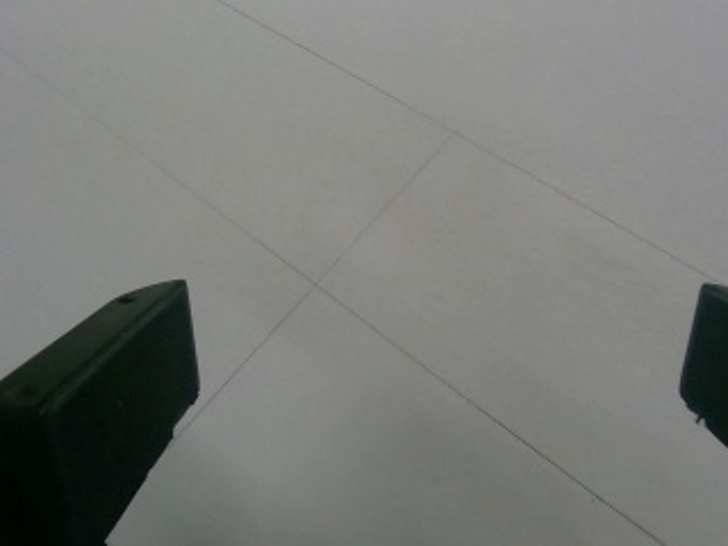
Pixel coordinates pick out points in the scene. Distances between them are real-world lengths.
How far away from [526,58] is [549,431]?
6.82 inches

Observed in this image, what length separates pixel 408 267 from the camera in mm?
195

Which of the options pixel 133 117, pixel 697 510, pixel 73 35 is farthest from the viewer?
pixel 73 35

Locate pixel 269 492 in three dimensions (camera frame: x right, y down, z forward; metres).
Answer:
(-0.031, 0.073, 0.167)

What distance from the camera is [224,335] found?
0.19 m

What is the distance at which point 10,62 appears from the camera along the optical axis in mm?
264

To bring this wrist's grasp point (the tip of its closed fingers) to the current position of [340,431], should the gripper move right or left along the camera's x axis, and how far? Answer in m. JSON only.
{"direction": "left", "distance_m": 0.023}

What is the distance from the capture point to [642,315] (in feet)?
0.58

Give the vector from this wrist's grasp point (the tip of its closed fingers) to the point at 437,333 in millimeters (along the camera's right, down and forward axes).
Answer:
(13, 16, 71)

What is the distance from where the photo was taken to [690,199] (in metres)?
0.20

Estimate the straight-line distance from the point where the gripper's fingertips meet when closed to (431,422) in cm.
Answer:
7.5

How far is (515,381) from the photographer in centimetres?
17.3

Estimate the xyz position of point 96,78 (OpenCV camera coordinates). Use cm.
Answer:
(-13.4, -9.8, 25.4)

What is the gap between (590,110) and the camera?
0.22m

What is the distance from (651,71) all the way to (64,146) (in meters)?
0.28

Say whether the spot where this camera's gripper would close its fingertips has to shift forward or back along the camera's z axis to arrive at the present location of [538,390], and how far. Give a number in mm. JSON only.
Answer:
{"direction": "forward", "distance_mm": 59}

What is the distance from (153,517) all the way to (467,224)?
0.15 m

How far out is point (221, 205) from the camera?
216 mm

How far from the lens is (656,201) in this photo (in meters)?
0.20

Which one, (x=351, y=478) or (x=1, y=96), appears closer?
(x=351, y=478)

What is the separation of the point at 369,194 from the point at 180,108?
0.10 m

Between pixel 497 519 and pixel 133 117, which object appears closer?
pixel 497 519

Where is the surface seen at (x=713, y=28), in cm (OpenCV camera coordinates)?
(17.2, -12.0, 23.2)

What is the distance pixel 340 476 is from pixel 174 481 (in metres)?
0.06

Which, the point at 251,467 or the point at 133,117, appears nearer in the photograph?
the point at 251,467

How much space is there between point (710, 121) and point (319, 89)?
178 millimetres

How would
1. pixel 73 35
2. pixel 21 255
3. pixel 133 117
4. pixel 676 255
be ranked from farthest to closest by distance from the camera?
1. pixel 73 35
2. pixel 133 117
3. pixel 21 255
4. pixel 676 255
